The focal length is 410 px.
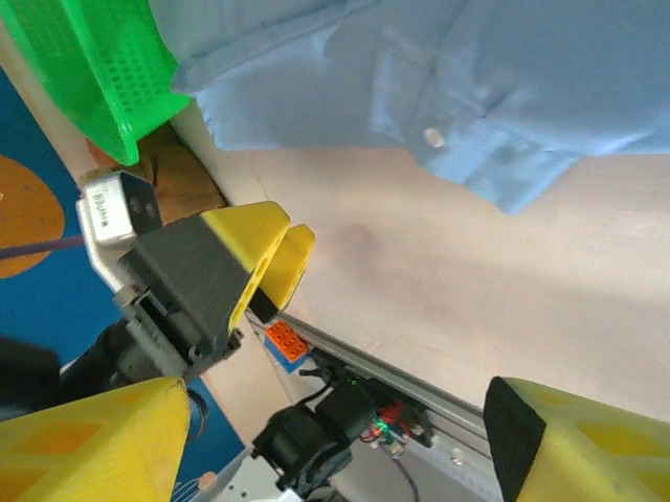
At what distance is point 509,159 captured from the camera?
0.668ft

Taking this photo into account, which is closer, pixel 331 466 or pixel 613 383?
pixel 613 383

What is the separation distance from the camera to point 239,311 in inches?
7.59

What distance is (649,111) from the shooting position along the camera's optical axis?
0.463 ft

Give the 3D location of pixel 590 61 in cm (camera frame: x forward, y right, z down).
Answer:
(14.9, 9.4, -7.0)

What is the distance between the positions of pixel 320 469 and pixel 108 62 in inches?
17.43

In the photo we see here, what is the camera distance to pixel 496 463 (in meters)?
0.090

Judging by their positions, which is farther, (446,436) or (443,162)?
(446,436)

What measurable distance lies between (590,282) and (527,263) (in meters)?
0.035

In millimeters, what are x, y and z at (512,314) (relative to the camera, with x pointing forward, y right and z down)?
(276, 121, 43)

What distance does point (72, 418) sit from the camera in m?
0.072

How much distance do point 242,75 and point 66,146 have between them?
373mm

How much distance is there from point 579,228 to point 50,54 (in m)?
0.598

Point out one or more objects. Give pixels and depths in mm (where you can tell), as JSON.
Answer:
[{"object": "blue shirt", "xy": [523, 73], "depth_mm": 167}, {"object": "green plastic mesh basket", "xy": [94, 73]}]

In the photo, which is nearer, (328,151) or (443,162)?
(443,162)

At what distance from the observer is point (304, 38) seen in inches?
10.26

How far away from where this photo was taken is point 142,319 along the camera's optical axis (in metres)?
0.187

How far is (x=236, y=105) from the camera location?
34.1 centimetres
